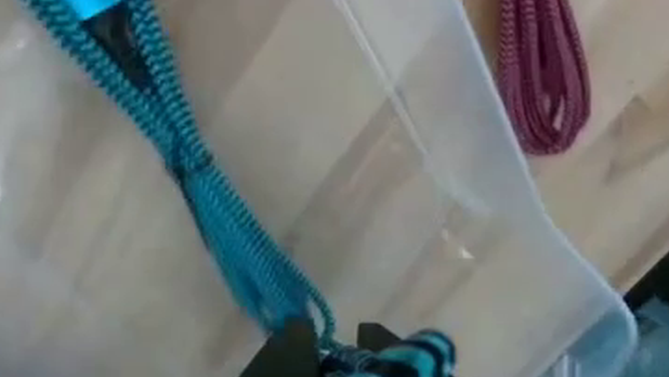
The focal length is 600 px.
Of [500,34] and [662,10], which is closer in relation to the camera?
[500,34]

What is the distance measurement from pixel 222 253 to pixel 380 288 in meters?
0.081

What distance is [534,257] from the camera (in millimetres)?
261

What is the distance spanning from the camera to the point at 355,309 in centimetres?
23.3

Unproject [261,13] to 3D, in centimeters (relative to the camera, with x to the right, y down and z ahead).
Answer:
(-2.0, -4.6, 16.2)

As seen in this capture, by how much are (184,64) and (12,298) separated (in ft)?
0.288

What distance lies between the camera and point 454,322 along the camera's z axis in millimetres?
262

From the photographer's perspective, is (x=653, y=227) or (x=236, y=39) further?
(x=653, y=227)

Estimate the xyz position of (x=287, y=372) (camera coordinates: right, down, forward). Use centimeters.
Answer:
(-0.7, 2.5, 8.0)

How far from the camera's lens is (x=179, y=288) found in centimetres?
19.5

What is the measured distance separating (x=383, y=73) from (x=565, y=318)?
0.577ft

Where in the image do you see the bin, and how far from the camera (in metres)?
(471, 181), 0.224 metres

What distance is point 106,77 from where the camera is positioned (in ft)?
0.451

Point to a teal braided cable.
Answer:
(175, 143)

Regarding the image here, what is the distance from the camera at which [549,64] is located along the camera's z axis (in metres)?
0.192

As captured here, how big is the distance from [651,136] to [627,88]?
3.1cm

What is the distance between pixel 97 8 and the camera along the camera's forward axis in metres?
0.130

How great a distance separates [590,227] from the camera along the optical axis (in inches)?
10.47

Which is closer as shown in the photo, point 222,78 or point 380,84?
point 222,78
